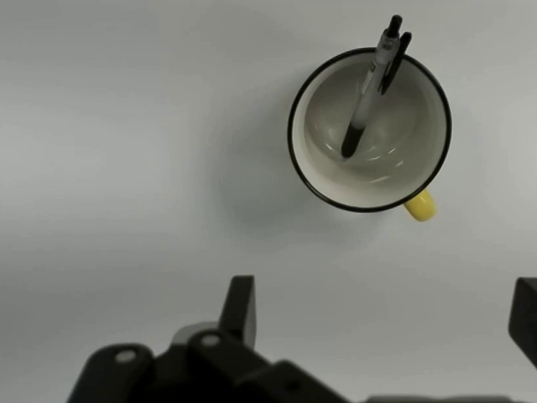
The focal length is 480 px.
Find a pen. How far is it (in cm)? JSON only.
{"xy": [385, 49], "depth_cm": 24.8}
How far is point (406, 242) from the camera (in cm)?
40.3
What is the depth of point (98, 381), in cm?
10.0
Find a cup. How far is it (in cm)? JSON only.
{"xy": [370, 181], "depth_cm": 33.3}
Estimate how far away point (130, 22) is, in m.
0.35
